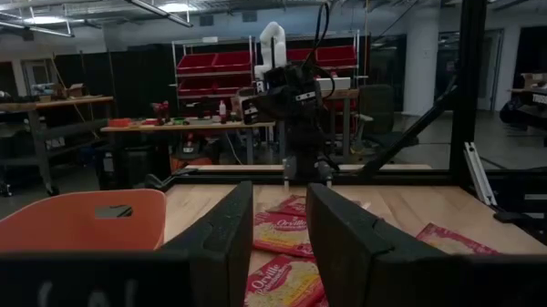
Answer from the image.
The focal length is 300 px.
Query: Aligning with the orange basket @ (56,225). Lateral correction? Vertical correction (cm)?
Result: 29.8 left and 19.3 down
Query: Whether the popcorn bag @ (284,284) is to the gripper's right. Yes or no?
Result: yes
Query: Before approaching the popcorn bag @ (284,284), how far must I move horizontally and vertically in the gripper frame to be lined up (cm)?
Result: 2.6 right and 25.5 down
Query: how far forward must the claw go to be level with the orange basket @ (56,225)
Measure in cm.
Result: 25.5
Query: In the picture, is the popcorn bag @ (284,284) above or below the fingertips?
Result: below
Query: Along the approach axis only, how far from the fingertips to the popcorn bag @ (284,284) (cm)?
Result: 21.2
